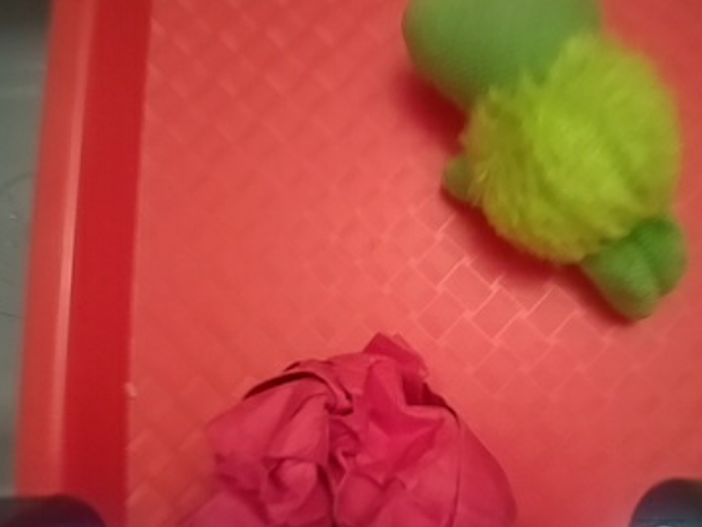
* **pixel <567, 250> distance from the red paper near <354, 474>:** 5.9 cm
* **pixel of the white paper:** No white paper in this image
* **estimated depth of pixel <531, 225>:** 12.1 cm
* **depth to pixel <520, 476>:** 13.3 cm
